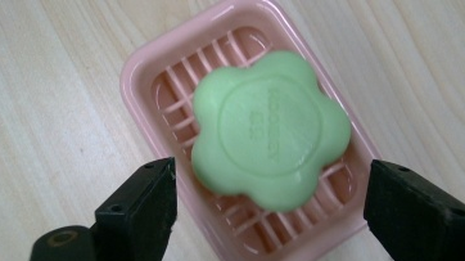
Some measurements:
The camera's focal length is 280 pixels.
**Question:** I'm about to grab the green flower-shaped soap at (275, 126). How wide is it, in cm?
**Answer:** 5.8

